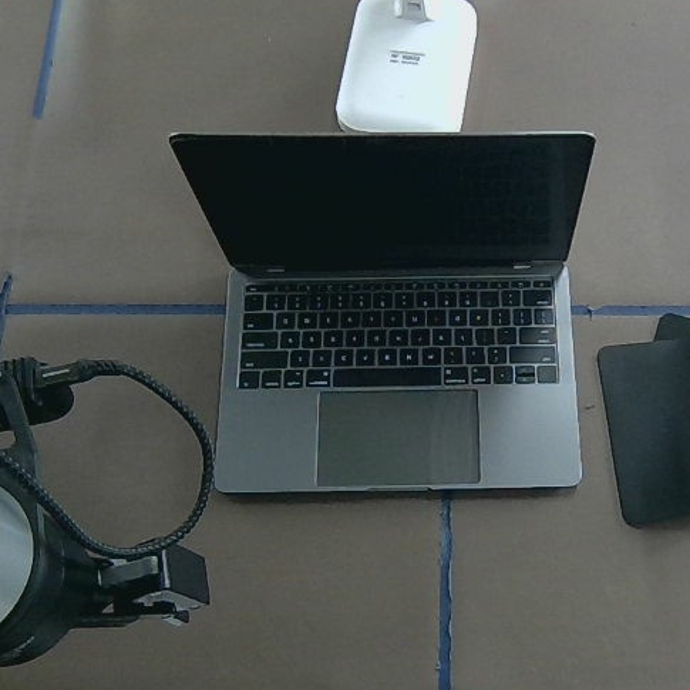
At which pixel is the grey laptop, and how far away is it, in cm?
(397, 316), 89.0 cm
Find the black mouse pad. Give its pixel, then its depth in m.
(673, 396), 0.862 m
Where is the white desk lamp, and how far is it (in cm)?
(406, 66), 96.6 cm
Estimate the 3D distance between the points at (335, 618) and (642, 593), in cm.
24.9
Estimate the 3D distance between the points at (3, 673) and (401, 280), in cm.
46.1
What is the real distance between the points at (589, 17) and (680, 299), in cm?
33.5
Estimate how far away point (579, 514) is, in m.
0.83
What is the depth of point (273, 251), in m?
0.90
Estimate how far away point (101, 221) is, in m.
0.93
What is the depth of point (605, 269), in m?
0.92
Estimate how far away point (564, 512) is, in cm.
83.0
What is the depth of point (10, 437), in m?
0.85
